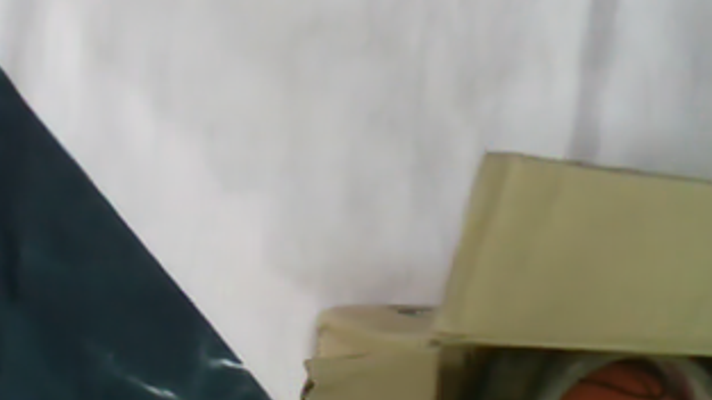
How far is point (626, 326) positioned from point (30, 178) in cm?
22.4

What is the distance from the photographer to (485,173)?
256 mm

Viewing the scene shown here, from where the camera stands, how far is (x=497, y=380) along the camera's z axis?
1.312 feet

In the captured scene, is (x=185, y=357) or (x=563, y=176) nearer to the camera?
(x=563, y=176)

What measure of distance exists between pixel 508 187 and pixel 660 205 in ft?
0.124

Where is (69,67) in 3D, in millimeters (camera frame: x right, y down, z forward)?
(-110, -51, 387)

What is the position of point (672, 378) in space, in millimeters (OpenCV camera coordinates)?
(116, 66, 396)

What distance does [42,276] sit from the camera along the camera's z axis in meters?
0.385

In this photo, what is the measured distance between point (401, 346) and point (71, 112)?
172 millimetres

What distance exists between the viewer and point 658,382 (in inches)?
15.51

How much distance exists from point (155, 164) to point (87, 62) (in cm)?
4.7

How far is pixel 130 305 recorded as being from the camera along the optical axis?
0.394 m

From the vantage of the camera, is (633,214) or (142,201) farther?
(142,201)

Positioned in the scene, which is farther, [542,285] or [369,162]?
[369,162]

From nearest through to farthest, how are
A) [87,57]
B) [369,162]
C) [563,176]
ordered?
[563,176], [87,57], [369,162]

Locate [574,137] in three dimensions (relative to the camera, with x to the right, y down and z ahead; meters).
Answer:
(0.090, -0.026, 0.440)

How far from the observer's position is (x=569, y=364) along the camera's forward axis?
36.9cm

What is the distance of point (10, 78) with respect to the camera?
0.381m

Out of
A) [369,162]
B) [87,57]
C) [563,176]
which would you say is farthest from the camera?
[369,162]

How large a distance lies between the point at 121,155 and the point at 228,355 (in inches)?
3.54

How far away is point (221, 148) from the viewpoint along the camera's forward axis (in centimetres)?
40.2

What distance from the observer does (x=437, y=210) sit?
425 mm

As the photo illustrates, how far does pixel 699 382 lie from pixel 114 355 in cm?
21.6
